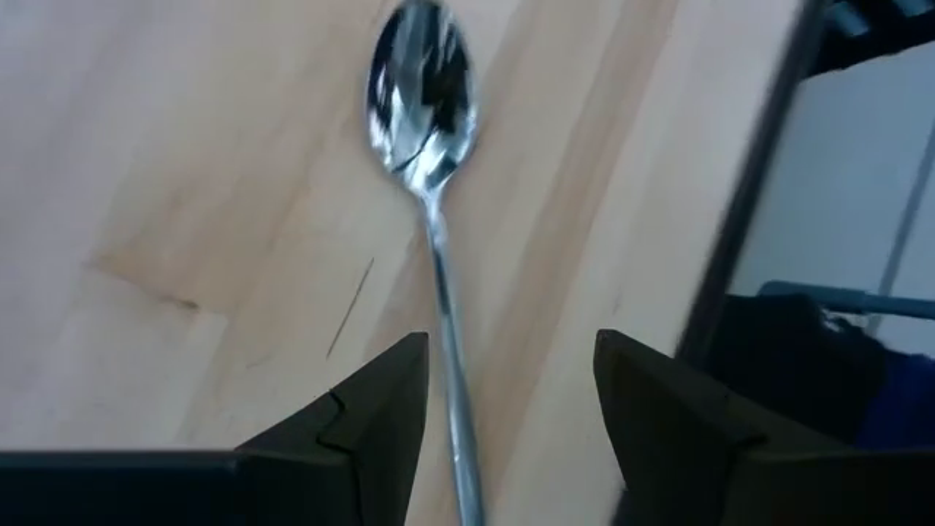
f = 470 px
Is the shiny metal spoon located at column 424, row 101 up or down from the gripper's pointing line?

Up.

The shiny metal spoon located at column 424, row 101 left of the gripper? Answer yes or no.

Yes.

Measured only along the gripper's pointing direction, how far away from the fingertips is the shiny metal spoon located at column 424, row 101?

0.073 meters.

